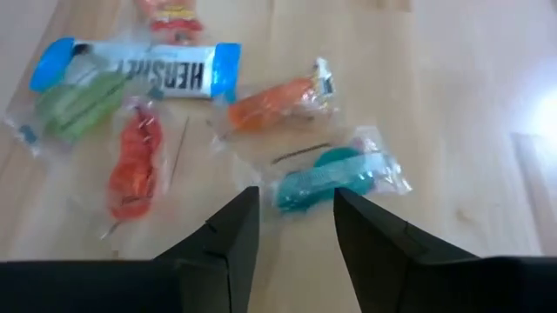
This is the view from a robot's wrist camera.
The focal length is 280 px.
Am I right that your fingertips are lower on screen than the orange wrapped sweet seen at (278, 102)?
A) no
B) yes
B)
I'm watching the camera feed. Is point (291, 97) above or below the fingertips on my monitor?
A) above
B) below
A)
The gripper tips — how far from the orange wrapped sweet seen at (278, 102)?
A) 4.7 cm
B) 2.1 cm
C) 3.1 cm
A)
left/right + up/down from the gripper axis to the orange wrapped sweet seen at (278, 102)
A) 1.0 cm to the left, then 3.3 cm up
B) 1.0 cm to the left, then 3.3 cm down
A)
